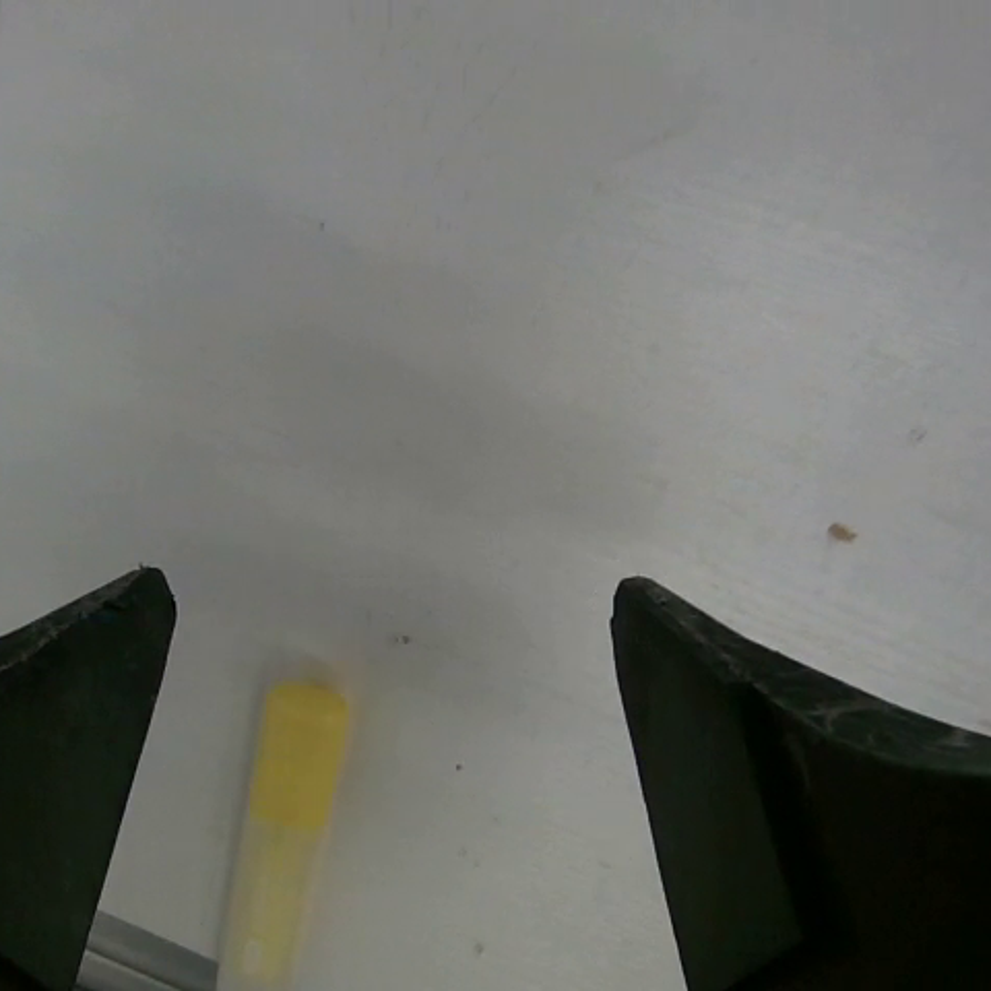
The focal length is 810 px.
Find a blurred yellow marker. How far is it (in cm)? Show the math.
Position in the image: (288, 826)
Edge pixels: (243, 828), (320, 842)
Span in pixels = √((320 − 243)² + (842 − 828)²) = 78 px
Actual span ≈ 2.3 cm
Depth = focal length × actual span / span in pixels = 810 × 2.3 / 78 = 23.9 cm
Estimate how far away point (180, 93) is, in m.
0.200
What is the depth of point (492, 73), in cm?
18.8
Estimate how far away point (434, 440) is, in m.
0.212
